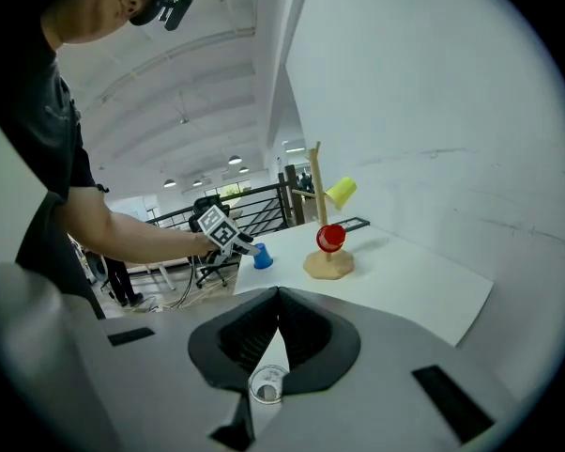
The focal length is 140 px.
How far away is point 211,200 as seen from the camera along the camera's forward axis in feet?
4.49

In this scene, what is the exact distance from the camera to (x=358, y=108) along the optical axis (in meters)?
0.44

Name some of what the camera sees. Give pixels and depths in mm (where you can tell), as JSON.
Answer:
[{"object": "yellow cup", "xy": [341, 190], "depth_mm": 350}, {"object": "blue cup", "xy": [262, 256], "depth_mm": 473}, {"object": "small clear cup", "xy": [266, 384]}, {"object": "wooden mug tree", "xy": [318, 195], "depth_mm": 370}, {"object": "red cup", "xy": [331, 236], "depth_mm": 319}]

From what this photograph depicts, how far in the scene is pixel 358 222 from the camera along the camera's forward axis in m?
0.66

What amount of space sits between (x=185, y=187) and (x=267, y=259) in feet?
17.98

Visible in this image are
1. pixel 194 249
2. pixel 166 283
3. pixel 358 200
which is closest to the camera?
pixel 194 249

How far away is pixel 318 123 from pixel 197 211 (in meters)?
1.29

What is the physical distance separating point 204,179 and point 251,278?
16.632 ft

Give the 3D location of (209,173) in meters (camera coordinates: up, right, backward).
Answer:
(1.796, -2.498, -4.361)

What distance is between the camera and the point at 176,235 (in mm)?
315

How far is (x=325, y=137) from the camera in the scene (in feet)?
2.56

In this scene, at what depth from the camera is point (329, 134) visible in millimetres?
719

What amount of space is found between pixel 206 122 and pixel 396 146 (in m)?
4.67

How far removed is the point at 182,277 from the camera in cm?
198.2

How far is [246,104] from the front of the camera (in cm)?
300.1

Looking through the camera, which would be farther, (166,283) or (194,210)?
(166,283)

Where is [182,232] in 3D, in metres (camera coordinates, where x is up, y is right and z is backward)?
(-0.019, -0.266, -0.332)

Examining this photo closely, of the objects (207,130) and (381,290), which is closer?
(381,290)
